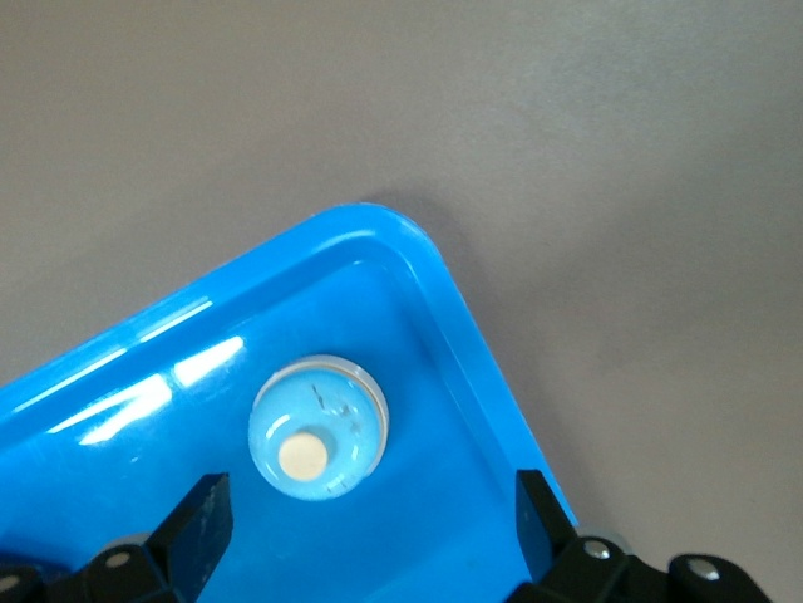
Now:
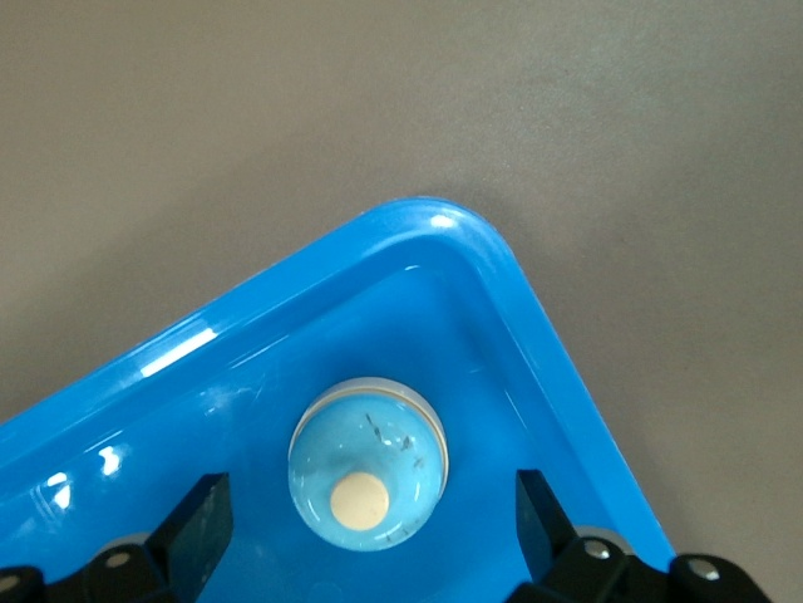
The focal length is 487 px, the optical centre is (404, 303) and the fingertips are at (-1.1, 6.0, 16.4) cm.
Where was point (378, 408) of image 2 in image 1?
[323, 381]
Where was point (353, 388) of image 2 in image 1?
[306, 364]
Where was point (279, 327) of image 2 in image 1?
[245, 309]
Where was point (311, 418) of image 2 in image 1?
[269, 389]
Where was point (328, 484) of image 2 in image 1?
[278, 443]
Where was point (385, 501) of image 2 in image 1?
[324, 458]
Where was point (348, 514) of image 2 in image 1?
[293, 468]
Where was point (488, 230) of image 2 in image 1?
[420, 234]
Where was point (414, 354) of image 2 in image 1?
[362, 336]
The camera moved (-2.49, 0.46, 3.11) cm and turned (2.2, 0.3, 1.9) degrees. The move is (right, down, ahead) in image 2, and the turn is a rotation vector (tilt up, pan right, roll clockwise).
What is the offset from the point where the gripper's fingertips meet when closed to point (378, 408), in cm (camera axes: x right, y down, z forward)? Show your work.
Same point in image 1: (323, 381)
Lens distortion: small
Without the rotation = (323, 381) rotated by (-2.2, -0.3, -1.9) degrees = (323, 403)
Shift in x = 323 - 378 = -55 px
Pixels from centre = 323 - 404 = -81 px
Depth = (focal length * move right - pixels from centre * move ahead) / shift = (487 * (-2.49) - (-81) * 3.11) / (-55) = (-1212.63 - (-251.91)) / (-55) = -960.72 / (-55) = 17.5 cm
Right of the camera = (x - centre x) * depth / focal length = (378 - 404) * 17.5 / 487 = -0.9 cm
Down from the camera = (y - centre y) * depth / focal length = (408 - 303) * 17.5 / 487 = 3.8 cm
From the fingertips = (right, down, depth) - fingertips = (-0.9, 3.8, 17.5) - (-1.1, 6.0, 16.4) = (0.2, -2.2, 1.1) cm
If I closed now, would that point be between the fingertips? no
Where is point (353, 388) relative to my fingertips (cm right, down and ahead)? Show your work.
Same point in image 1: (306, 364)
Lens distortion: small
Without the rotation = (306, 364) rotated by (-2.2, -0.3, -1.9) degrees = (305, 386)
Shift in x = 305 - 353 = -48 px
Pixels from centre = 305 - 404 = -99 px
Depth = (focal length * move right - pixels from centre * move ahead) / shift = (487 * (-2.49) - (-99) * 3.11) / (-48) = (-1212.63 - (-307.89)) / (-48) = -904.74 / (-48) = 18.8 cm
Right of the camera = (x - centre x) * depth / focal length = (353 - 404) * 18.8 / 487 = -2.0 cm
Down from the camera = (y - centre y) * depth / focal length = (388 - 303) * 18.8 / 487 = 3.3 cm
From the fingertips = (right, down, depth) - fingertips = (-2.0, 3.3, 18.8) - (-1.1, 6.0, 16.4) = (-0.9, -2.7, 2.4) cm
If I closed now, would that point be between the fingertips? no
